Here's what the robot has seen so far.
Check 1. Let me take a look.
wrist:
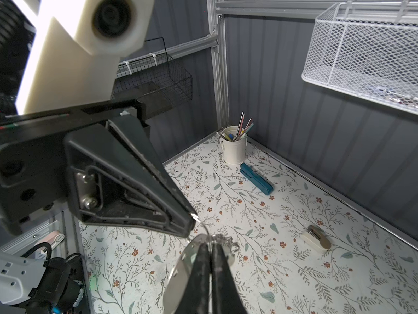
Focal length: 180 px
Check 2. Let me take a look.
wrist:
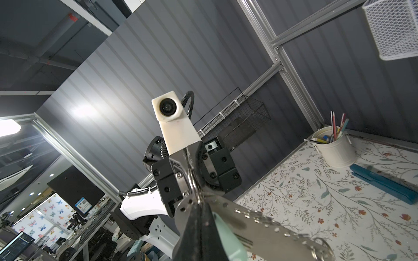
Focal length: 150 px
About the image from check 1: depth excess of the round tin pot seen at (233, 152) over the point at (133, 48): 57.4cm
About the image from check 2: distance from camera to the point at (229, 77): 69.7cm
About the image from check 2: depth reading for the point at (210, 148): 20.5cm
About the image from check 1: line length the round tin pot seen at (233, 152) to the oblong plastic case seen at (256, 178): 12.7cm
